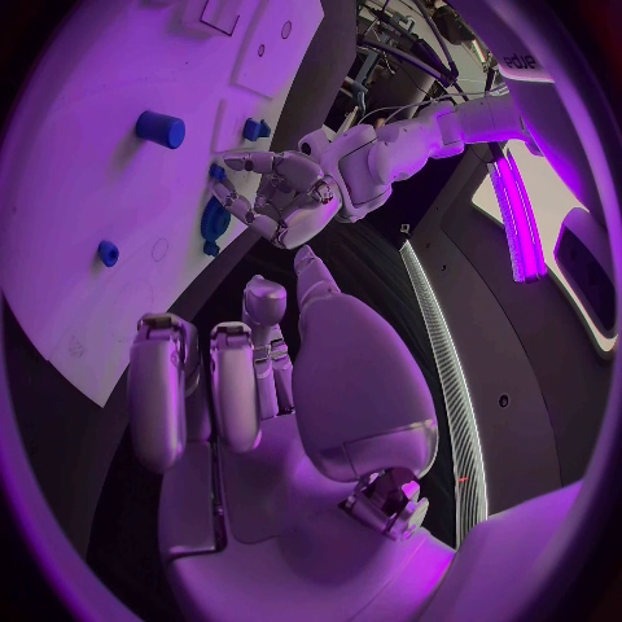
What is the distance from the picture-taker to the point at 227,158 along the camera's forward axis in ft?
0.58

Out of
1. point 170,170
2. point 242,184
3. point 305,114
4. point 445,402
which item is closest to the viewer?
point 170,170

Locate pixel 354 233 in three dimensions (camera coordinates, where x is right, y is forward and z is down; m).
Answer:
(0.589, 2.025, -0.755)

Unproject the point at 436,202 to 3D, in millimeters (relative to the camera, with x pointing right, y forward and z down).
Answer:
(2328, 2402, -1553)

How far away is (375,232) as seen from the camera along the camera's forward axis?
2666 mm

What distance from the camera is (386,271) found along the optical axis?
2.00 m

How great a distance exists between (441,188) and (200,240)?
371.3cm

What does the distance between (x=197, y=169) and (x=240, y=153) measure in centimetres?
5.4

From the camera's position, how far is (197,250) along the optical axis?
23.7 cm

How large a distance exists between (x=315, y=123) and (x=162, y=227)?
59.2cm

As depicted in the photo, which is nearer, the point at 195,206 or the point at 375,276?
the point at 195,206

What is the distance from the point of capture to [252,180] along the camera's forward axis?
0.30 m

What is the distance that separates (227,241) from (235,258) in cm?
9.9

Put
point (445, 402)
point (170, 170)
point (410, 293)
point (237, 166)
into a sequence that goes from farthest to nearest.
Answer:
point (410, 293)
point (445, 402)
point (237, 166)
point (170, 170)

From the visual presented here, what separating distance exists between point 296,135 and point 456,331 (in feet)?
7.06

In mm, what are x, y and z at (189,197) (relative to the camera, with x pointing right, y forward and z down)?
(-139, 164, -108)

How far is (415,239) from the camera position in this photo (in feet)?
9.17

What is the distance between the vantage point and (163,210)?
0.440 ft

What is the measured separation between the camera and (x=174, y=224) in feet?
0.53

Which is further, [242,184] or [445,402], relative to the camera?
[445,402]

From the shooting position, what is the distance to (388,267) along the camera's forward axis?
6.932 ft

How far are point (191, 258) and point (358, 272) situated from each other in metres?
1.47

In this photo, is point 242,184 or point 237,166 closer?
point 237,166
